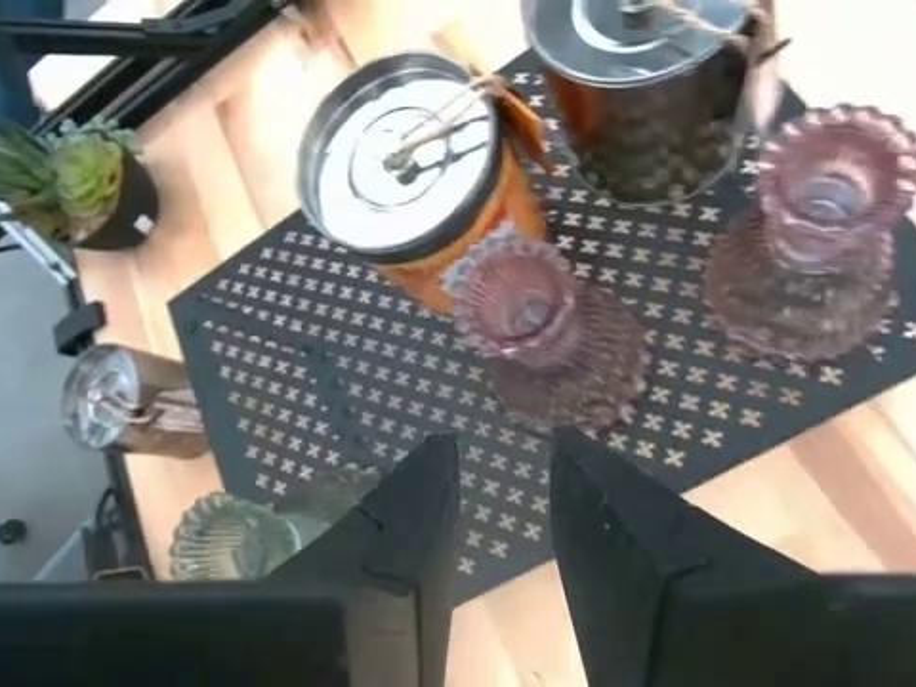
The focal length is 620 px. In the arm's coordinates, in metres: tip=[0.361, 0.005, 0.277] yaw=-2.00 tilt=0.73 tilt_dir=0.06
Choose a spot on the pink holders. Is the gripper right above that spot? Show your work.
Pink holders: at (542, 334)
Where the gripper would land: (653, 498)
Gap right in the image ~ -0.008 m
Gap up in the image ~ 0.040 m
Image right, in the arm's axes = (cos(yaw), sin(yaw)) = (cos(-2.00), sin(-2.00)) = (-0.416, -0.909)
Image up, in the arm's axes = (-sin(yaw), cos(yaw)) = (0.909, -0.416)
Move = gap right * image right + gap up * image up = -0.008 * (-0.416, -0.909) + 0.040 * (0.909, -0.416) = (0.040, -0.009) m
New position = tip + move = (0.361, 0.005) + (0.040, -0.009) = (0.401, -0.004) m
Length of the move = sqrt(0.040**2 + (-0.009)**2) = 0.041 m
Lined up (within 0.02 m)? 0.041 >= 0.02, so no
